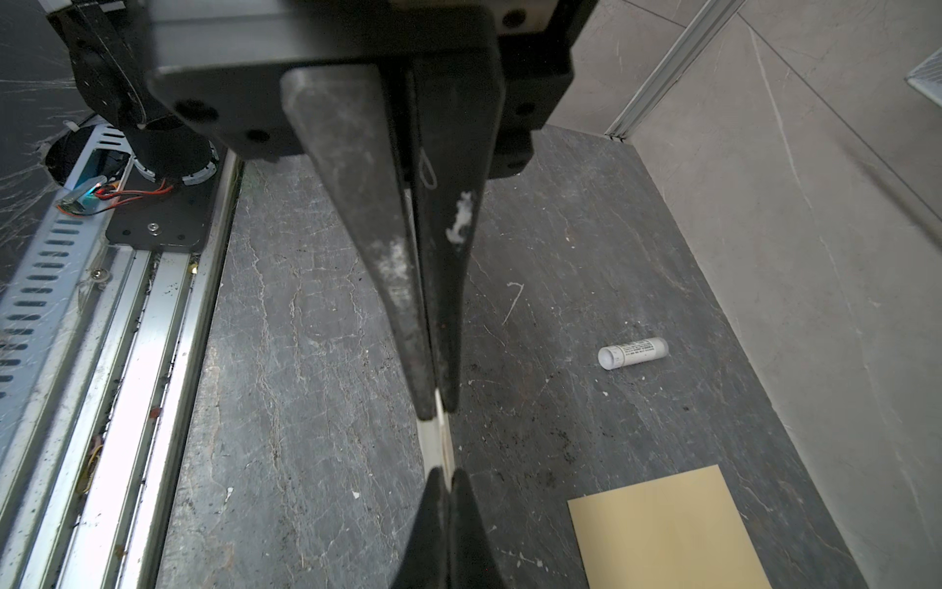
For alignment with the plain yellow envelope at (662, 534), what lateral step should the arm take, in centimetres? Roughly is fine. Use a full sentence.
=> The lateral move that lines the hand up with the plain yellow envelope at (662, 534) is 22 centimetres to the right.
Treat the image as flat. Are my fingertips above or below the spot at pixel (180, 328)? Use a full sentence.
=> In the image, the fingertips are below the spot at pixel (180, 328).
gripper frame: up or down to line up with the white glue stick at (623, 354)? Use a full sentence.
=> In the end effector's frame, the vertical direction toward the white glue stick at (623, 354) is down.
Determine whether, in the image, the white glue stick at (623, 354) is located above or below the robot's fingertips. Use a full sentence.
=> In the image, the white glue stick at (623, 354) is above the robot's fingertips.
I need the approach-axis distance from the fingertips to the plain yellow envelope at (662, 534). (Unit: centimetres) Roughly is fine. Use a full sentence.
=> The approach depth from the fingertips to the plain yellow envelope at (662, 534) is about 13 centimetres.
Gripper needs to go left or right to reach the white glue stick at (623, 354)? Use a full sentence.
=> From the hand's current position, the white glue stick at (623, 354) is to the right.
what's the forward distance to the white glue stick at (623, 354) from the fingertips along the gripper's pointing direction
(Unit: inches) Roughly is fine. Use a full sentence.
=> Counting only the direction the gripper points, the white glue stick at (623, 354) is ahead of the jaw tips by 10 inches.
